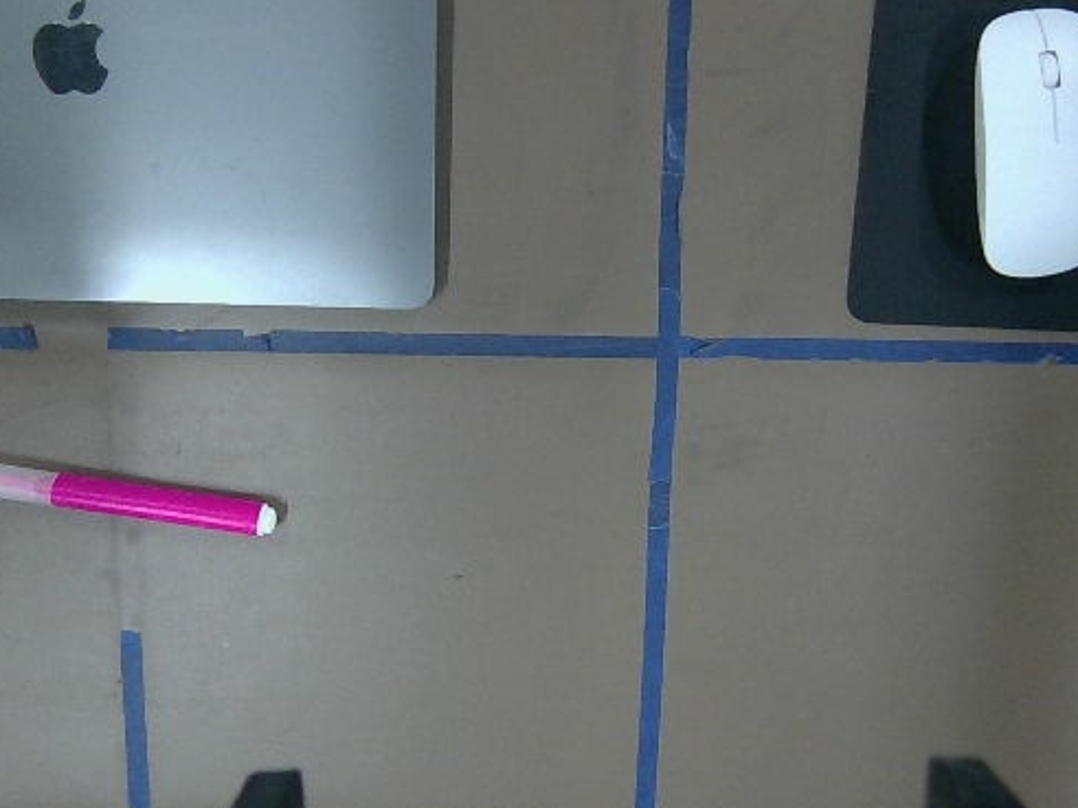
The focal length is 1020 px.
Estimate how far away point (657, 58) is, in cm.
44.3
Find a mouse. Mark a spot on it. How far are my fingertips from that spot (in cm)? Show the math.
Where the fingertips would meet: at (608, 787), depth ≈ 16.0 cm
Mouse: at (1043, 77), depth ≈ 42.7 cm
Forward = object depth - fingertip depth = 42.7 - 16.0 = 26.7 cm
Right of the fingertips ≈ 20.2 cm
Down from the fingertips ≈ -20.1 cm
Distance = sqrt(forward^2 + right^2 + down^2) = sqrt(26.7^2 + 20.2^2 + (-20.1)^2) = 39.1 cm
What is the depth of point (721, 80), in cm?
44.5
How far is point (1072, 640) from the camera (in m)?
0.499
